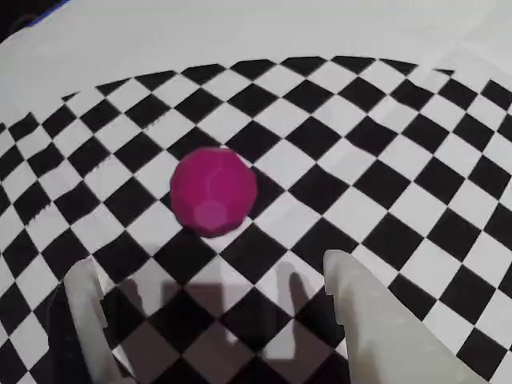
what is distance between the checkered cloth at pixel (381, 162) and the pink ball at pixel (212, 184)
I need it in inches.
around 3.2 inches
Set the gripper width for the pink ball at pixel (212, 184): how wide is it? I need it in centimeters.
around 3.2 centimeters
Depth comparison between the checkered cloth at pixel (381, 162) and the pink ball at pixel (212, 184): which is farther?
the checkered cloth
